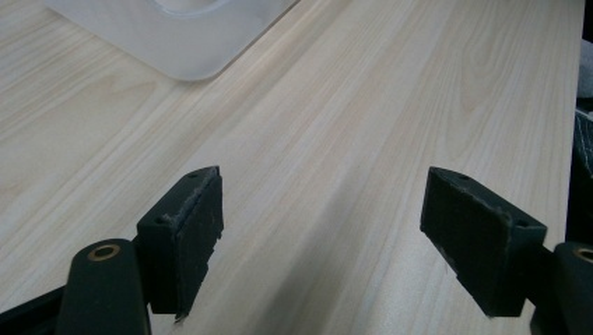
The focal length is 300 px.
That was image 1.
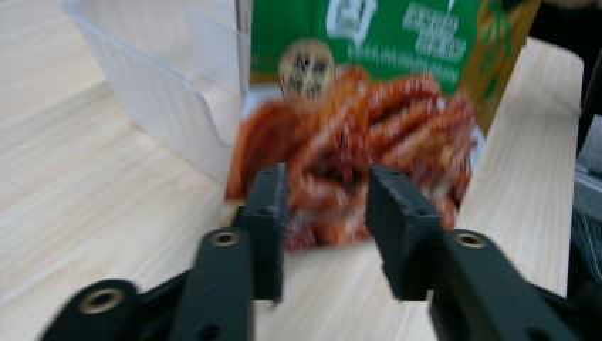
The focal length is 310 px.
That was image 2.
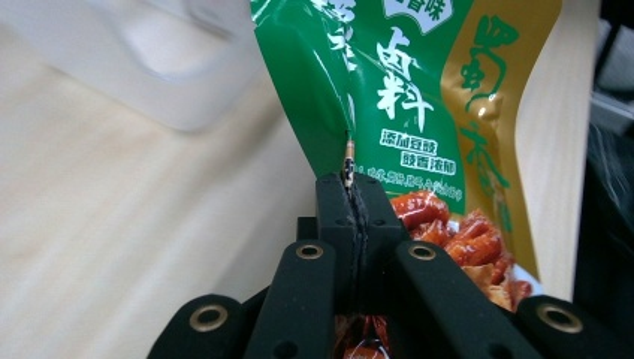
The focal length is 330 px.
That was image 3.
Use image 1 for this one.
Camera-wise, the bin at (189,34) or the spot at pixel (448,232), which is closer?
the spot at pixel (448,232)
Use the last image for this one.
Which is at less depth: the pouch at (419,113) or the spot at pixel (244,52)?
the pouch at (419,113)
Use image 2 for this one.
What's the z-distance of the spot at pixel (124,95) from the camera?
8.4 inches
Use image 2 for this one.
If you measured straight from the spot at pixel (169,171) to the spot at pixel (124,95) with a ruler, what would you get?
2.4 inches
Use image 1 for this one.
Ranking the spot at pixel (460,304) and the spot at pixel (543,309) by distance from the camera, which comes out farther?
the spot at pixel (460,304)
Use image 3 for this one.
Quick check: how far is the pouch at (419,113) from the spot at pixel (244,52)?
5.7 inches
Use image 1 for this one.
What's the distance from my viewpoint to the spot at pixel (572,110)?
8.3 inches
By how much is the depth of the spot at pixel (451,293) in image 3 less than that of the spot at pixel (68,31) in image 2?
10.3 inches
